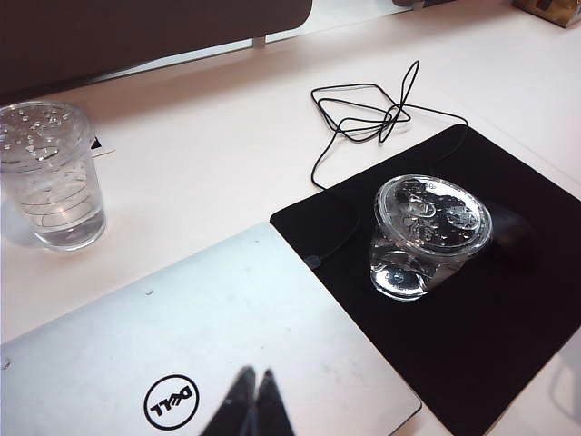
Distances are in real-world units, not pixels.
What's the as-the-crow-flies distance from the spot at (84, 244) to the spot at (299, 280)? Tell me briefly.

Roughly 22.1 centimetres.

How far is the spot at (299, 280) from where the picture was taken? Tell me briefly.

That's 39.9 centimetres.

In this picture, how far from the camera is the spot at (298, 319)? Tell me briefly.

The camera is 37.2 centimetres from the spot at (298, 319).

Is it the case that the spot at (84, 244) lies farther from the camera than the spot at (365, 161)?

no

